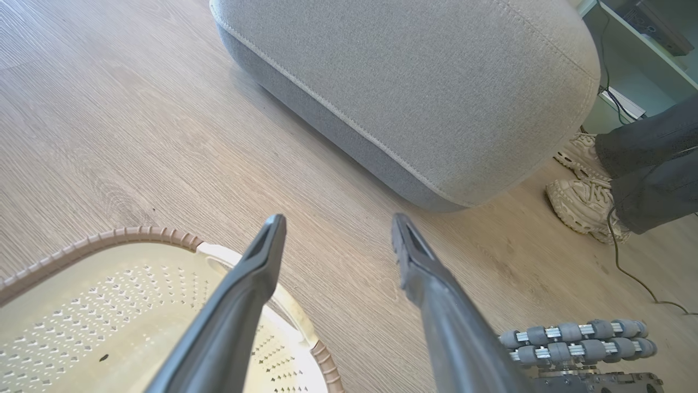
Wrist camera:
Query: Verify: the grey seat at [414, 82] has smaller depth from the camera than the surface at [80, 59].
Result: yes
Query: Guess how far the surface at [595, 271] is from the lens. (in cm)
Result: The distance from the camera to the surface at [595, 271] is 68.5 centimeters.
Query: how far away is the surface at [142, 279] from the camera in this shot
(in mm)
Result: Seen from the camera, the surface at [142, 279] lies at a depth of 222 millimeters.
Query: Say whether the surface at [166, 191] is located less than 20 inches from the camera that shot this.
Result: yes
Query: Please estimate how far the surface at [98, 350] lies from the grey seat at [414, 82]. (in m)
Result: Between the surface at [98, 350] and the grey seat at [414, 82], the distance is 0.436 meters.
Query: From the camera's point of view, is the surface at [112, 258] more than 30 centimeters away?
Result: no
